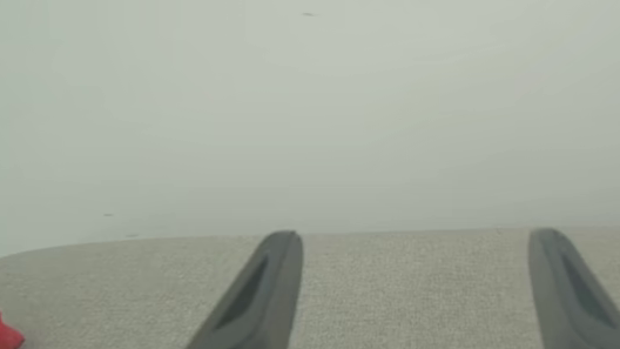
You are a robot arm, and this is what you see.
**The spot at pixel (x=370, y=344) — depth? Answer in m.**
0.337 meters

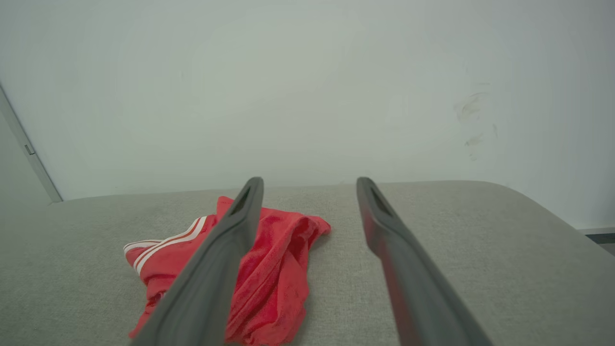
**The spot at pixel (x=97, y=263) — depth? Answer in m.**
0.318 meters

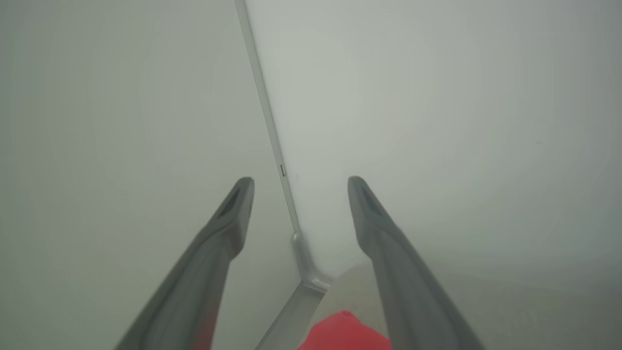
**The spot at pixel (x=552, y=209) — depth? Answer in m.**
0.409 meters

